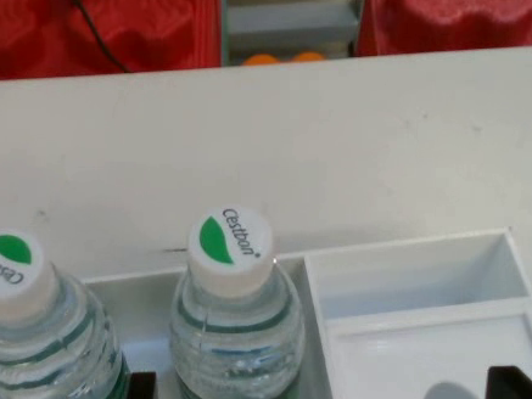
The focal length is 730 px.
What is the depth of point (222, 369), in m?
0.307
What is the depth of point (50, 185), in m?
0.530
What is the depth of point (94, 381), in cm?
32.2
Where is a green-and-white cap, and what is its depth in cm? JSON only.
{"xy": [229, 241], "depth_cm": 26.4}
